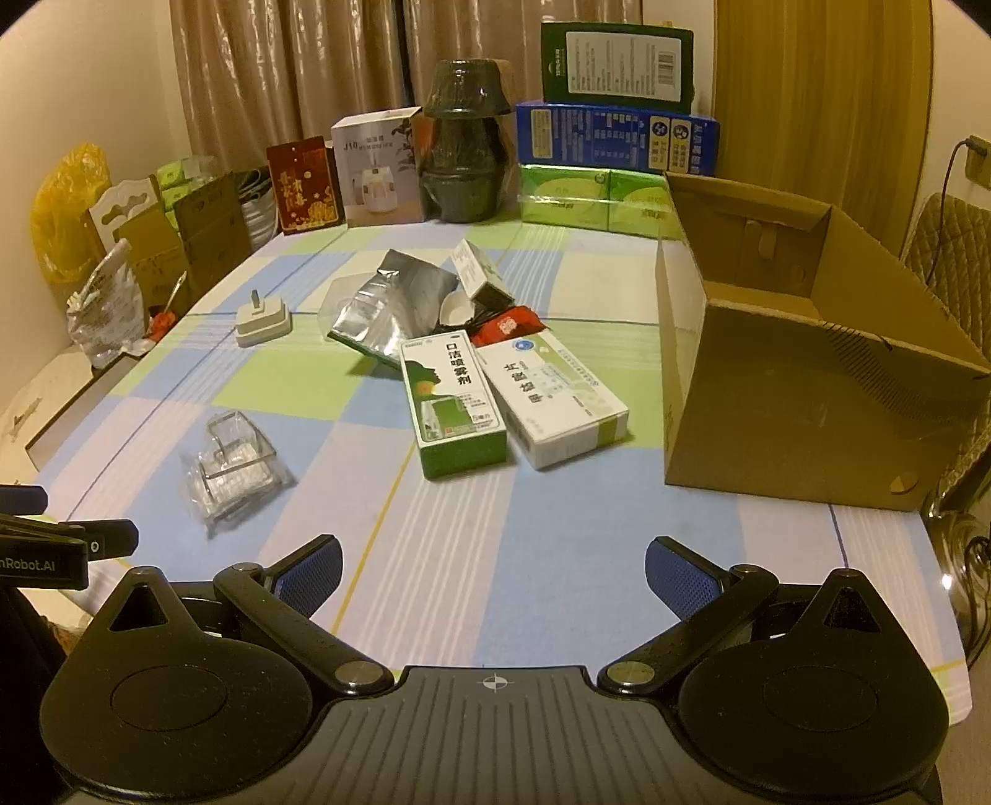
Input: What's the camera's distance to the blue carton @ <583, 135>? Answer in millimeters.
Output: 516
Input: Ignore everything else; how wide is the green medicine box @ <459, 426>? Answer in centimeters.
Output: 5.3
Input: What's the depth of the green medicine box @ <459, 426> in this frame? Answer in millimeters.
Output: 282
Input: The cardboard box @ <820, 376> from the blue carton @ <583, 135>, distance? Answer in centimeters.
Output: 48.5
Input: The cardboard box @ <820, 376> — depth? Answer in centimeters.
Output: 19.4
